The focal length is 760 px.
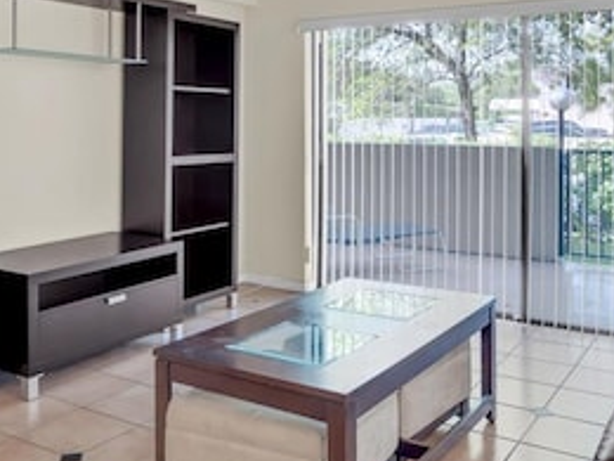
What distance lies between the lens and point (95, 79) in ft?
15.5

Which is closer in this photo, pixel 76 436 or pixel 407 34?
pixel 76 436

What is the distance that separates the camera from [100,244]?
14.8 feet

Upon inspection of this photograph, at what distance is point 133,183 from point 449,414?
260cm

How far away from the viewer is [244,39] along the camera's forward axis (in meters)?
5.88

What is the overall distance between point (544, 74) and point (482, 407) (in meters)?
2.29

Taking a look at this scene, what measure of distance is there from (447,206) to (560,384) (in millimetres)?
1602

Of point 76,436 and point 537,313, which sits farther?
point 537,313

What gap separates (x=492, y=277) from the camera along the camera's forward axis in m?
5.15

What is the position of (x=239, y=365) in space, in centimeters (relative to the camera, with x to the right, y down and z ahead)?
(-22, 42, 254)

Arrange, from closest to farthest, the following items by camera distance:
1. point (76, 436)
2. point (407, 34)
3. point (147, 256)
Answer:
point (76, 436), point (147, 256), point (407, 34)

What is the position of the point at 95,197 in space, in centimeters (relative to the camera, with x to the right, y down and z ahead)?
(-135, -22, 484)

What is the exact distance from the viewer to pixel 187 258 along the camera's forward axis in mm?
5338

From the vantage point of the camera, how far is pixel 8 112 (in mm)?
4217

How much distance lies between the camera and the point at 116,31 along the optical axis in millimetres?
4769

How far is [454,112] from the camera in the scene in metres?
5.09

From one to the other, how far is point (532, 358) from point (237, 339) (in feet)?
7.17

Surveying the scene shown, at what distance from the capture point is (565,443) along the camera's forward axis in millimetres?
3313

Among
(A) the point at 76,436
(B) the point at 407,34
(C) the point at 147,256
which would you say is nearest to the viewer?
(A) the point at 76,436

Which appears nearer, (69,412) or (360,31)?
(69,412)

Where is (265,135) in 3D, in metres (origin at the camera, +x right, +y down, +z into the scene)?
(-0.33, -0.76, 5.93)

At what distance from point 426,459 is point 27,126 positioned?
286 centimetres

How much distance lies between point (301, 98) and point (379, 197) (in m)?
0.96
